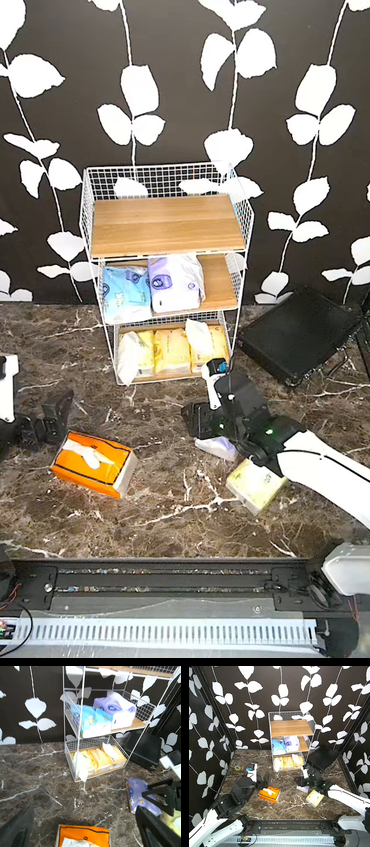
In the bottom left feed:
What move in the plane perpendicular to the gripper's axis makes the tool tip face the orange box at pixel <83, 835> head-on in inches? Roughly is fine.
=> left 0, then down 9
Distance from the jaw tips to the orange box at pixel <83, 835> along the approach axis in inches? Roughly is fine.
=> 4
